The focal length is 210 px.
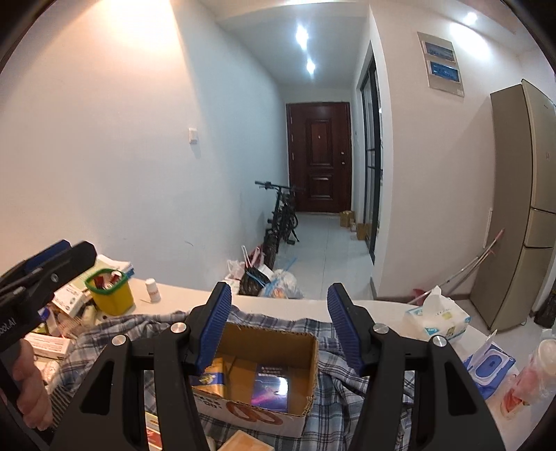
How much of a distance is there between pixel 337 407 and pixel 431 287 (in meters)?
1.602

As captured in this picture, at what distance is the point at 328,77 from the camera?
104.92 inches

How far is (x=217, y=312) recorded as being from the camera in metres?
0.091

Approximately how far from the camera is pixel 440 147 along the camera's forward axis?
1029mm

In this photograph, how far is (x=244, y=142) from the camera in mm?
1983

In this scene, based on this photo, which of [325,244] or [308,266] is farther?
[325,244]

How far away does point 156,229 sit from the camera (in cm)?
98.6

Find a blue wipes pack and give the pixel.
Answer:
[490,364]

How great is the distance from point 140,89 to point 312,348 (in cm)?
120.5

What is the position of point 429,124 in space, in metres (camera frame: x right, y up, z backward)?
(0.997, 0.702, -1.003)

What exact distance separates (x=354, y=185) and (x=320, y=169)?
2.365 feet

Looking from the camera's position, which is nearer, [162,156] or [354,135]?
[162,156]

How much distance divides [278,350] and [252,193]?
2.095 m

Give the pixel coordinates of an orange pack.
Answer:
(244,441)

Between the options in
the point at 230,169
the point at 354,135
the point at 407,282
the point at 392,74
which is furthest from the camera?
the point at 354,135

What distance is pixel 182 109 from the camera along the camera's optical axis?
1.050 meters

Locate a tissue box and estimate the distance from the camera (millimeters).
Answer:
(438, 316), 290 millimeters

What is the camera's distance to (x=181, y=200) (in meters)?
1.167

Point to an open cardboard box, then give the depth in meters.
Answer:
(270, 341), 0.292 meters

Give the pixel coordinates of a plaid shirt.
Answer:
(139, 330)

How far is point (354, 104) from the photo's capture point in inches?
111.89

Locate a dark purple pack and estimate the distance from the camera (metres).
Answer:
(272,386), 0.250 metres

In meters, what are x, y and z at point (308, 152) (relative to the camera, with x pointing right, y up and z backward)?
(0.582, 1.481, -3.771)
